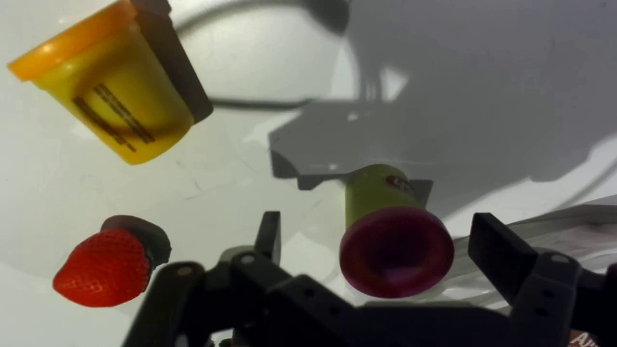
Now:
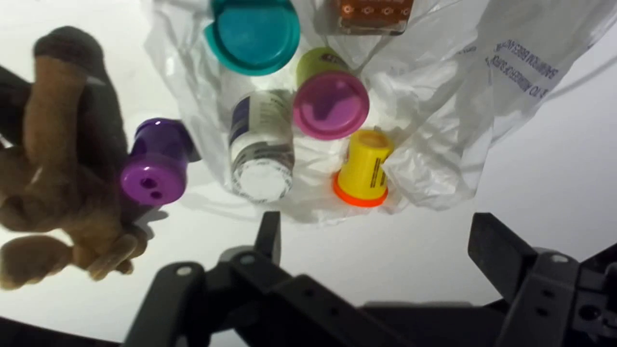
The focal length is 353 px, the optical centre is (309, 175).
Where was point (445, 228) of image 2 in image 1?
out of view
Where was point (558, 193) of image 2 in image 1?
out of view
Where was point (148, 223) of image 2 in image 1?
out of view
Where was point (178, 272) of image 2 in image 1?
on the gripper
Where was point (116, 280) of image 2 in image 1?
out of view
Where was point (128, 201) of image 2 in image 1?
out of view
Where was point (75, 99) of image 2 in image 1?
out of view
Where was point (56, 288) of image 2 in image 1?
out of view
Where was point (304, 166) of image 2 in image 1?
out of view
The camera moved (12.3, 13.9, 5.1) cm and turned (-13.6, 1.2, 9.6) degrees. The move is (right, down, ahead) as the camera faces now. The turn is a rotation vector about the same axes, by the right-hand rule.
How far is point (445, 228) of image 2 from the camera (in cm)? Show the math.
In image 1: out of view, so can't triangulate
Depth by eye ≈ 45.4 cm
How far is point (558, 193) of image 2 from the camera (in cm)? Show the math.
In image 1: out of view, so can't triangulate
Depth by eye ≈ 43.1 cm
